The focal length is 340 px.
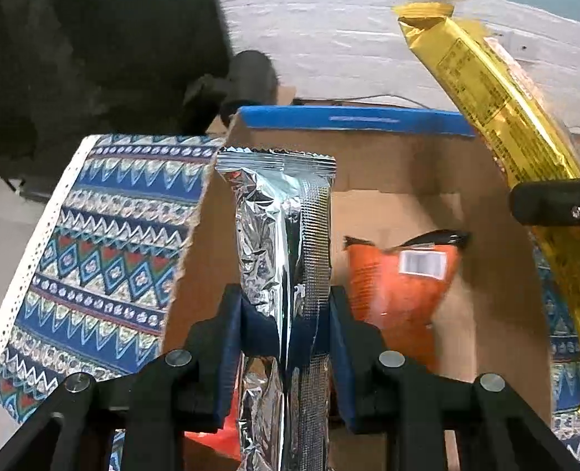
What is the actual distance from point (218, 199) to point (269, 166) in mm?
146

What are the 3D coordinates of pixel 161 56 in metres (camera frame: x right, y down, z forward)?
(-0.246, -0.338, 0.551)

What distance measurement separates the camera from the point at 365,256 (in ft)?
0.803

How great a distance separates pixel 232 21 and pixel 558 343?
36.49 inches

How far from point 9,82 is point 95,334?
41.4cm

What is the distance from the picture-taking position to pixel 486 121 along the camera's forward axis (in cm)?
13.2

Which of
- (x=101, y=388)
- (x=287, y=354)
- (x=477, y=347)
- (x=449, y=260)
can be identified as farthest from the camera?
(x=477, y=347)

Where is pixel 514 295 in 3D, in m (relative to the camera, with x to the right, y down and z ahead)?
(0.158, 0.046, 0.200)

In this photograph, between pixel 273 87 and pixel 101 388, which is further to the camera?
pixel 273 87

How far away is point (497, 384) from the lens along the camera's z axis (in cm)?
6.5

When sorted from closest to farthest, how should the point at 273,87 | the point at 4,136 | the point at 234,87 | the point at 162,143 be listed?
1. the point at 162,143
2. the point at 4,136
3. the point at 234,87
4. the point at 273,87

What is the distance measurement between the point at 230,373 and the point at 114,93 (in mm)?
535

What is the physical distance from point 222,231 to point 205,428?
0.204m

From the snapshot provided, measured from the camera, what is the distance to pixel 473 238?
0.946 feet

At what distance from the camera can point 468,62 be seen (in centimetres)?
12.6

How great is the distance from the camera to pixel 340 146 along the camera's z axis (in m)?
0.306

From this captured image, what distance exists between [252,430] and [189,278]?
133mm

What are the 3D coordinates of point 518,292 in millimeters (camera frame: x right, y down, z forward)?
(156, 43, 194)

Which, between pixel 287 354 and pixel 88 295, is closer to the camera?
pixel 287 354

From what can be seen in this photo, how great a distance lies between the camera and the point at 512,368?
184 millimetres

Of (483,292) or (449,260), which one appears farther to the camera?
(483,292)

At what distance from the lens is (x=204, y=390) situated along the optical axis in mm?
72

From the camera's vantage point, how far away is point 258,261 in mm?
107
